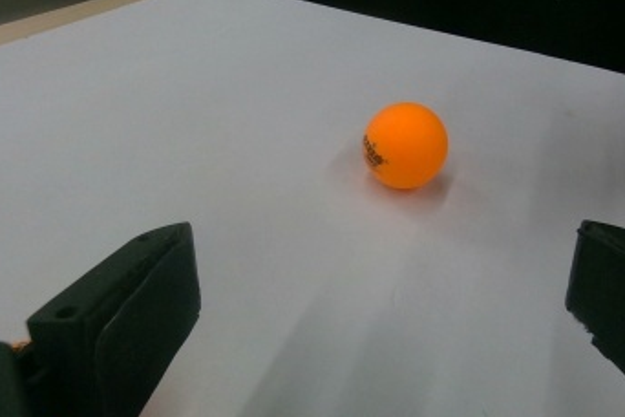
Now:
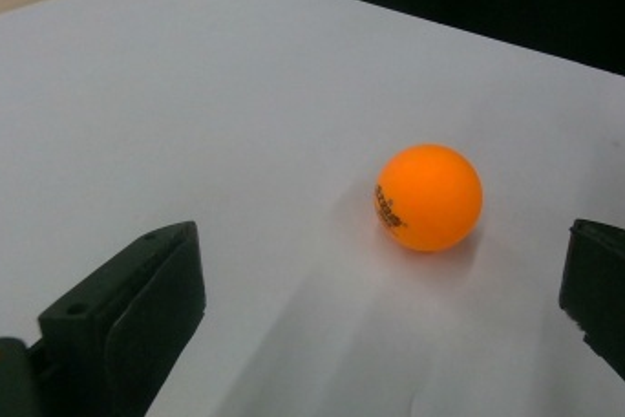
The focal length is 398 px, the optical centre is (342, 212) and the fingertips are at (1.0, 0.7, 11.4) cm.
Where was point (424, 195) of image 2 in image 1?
[400, 137]
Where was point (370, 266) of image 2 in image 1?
[361, 203]
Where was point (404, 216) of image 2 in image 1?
[386, 154]
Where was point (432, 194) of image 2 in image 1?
[406, 135]
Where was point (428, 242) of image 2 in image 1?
[406, 178]
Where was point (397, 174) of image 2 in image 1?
[379, 124]
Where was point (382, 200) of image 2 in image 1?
[368, 144]
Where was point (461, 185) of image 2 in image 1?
[431, 130]
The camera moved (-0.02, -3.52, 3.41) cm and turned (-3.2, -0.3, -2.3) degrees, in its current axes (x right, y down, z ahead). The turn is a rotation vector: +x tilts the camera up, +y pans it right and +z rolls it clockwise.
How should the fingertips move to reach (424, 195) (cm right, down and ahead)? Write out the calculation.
Match in image 1: (400, 137)
Lens distortion: small
Without the rotation = (400, 137) rotated by (3.2, 0.3, 2.3) degrees = (406, 116)
Parallax in y = 116 - 195 = -79 px
Pixels from centre = 116 - 212 = -96 px
Depth = (focal length * move down - pixels from centre * move ahead) / parallax = (398 * (-3.52) - (-96) * 3.41) / (-79) = (-1400.96 - (-327.36)) / (-79) = -1073.6 / (-79) = 13.6 cm
Right of the camera = (x - centre x) * depth / focal length = (424 - 342) * 13.6 / 398 = 2.8 cm
Down from the camera = (y - centre y) * depth / focal length = (195 - 212) * 13.6 / 398 = -0.6 cm
Offset = (right, down, depth) - fingertips = (2.8, -0.6, 13.6) - (1.0, 0.7, 11.4) = (1.8, -1.3, 2.2) cm
Between the fingers? no
